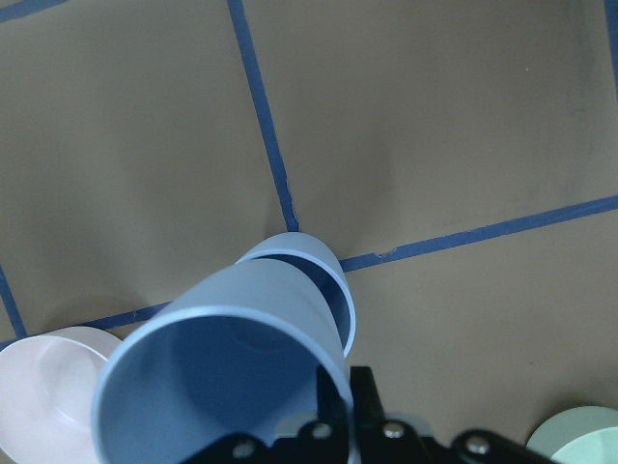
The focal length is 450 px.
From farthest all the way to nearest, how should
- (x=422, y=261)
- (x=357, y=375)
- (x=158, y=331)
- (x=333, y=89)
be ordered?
(x=422, y=261) > (x=333, y=89) > (x=158, y=331) > (x=357, y=375)

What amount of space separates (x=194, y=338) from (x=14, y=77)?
25.2 cm

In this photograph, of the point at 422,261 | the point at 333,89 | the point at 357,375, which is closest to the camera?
the point at 357,375

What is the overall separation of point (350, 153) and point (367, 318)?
0.125 m

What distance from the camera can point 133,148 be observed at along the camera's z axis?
327 millimetres

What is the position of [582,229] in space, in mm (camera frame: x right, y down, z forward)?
(194, -2, 320)

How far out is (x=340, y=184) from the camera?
0.324 meters

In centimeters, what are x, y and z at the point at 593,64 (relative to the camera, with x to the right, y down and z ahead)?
(18.9, -11.2, 29.8)

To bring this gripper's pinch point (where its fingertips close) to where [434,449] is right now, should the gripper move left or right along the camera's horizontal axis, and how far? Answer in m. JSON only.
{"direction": "right", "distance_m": 0.019}

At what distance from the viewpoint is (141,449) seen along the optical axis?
0.156 meters

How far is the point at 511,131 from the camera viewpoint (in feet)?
1.017

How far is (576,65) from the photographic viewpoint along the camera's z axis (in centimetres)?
29.9

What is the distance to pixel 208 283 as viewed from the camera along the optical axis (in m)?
0.167

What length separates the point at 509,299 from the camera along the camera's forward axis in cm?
33.3

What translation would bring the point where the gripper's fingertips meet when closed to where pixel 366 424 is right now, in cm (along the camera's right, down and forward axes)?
(0.3, -0.6, -4.0)

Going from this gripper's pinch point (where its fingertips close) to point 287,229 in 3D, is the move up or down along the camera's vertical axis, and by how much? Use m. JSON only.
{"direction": "up", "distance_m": 0.059}

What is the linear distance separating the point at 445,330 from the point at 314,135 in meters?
0.175

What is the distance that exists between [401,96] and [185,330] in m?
0.210

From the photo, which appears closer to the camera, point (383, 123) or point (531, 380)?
point (383, 123)

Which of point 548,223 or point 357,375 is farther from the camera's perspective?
point 548,223

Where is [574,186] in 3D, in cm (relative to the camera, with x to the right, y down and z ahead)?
(18.5, -3.2, 31.5)

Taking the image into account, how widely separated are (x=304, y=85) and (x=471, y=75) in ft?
0.373

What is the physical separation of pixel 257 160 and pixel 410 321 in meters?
0.166

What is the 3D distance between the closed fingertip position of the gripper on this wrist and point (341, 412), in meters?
0.034

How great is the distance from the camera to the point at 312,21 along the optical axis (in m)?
0.303

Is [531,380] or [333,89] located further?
[531,380]

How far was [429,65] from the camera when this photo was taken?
11.99 inches
